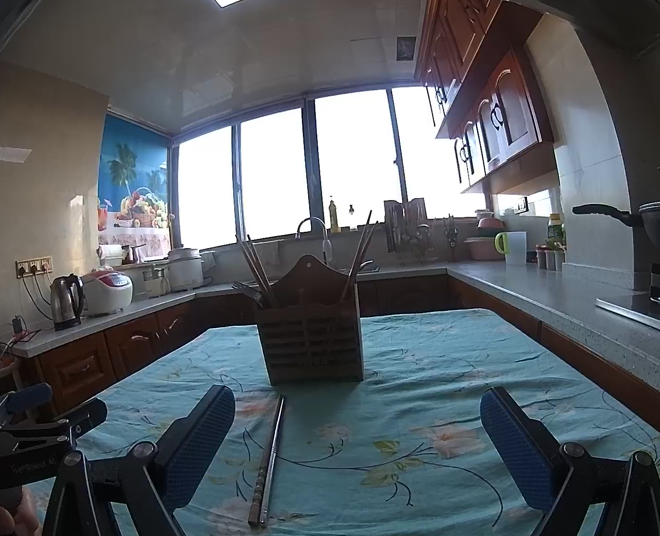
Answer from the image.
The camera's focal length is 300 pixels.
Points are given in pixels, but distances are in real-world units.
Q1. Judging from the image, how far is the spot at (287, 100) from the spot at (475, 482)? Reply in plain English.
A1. Somewhere around 265.9 cm.

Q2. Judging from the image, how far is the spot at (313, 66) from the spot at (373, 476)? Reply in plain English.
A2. Somewhere around 233.0 cm.

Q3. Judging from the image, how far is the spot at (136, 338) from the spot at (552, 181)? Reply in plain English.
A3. Somewhere around 209.2 cm.

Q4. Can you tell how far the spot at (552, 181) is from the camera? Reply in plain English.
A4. 108.2 cm.

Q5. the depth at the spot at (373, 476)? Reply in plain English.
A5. It's 19.8 cm away.

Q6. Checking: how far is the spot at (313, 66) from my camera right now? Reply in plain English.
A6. About 181.7 cm.

